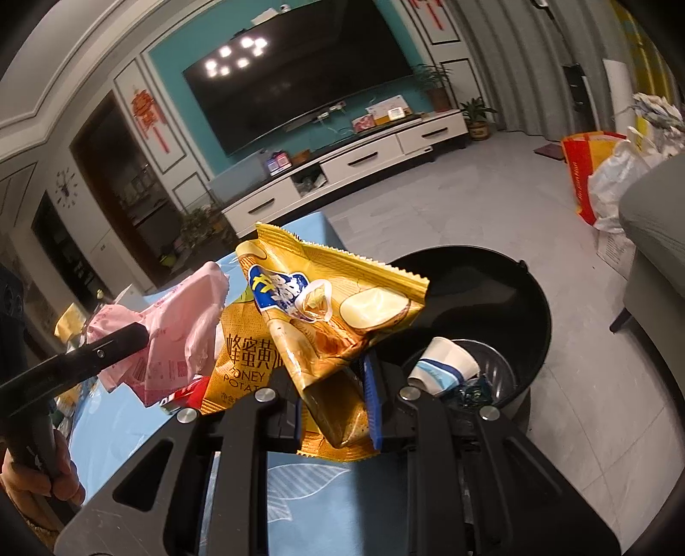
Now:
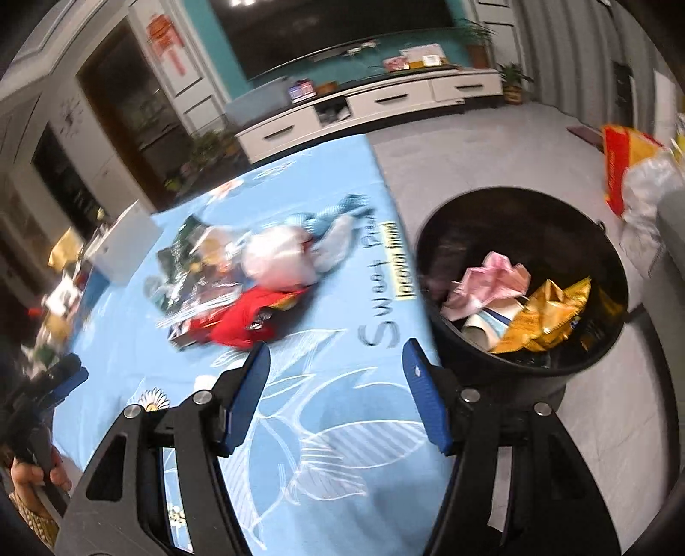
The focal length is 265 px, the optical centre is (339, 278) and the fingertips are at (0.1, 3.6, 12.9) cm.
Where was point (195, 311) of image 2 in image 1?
[177, 383]
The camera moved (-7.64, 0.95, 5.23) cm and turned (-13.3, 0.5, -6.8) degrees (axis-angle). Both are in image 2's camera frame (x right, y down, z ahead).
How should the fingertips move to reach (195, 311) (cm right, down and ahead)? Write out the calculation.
Same point in image 1: (177, 383)
Lens distortion: too large to triangulate
Estimated depth: about 23.3 cm
Right of the camera: about -14.2 cm
Down from the camera: about 3.3 cm
Offset = (right, down, depth) - fingertips = (-14.2, 3.3, 23.3) - (0.1, 3.6, 12.9) = (-14.3, -0.3, 10.4) cm
Between the fingers? no
